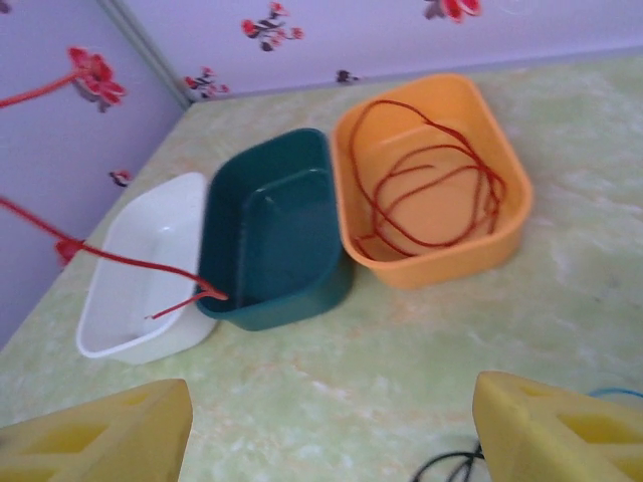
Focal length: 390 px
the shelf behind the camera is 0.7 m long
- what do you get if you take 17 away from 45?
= 45 minus 17 is 28.
- Estimate the distance from the camera to the spot at (x=324, y=345). In m, please. Number only.
= 0.381
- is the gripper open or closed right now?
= it's open
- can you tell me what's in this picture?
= a robot's gripper view of a marbled surface with a few plastic trays and some red cord, next to a light purple flowery backdrop.
- How far does the spot at (x=530, y=172) sit from the green tray located at (x=301, y=296) in m? Number only.
= 0.266
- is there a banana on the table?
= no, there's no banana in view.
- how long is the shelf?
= 0.7 m
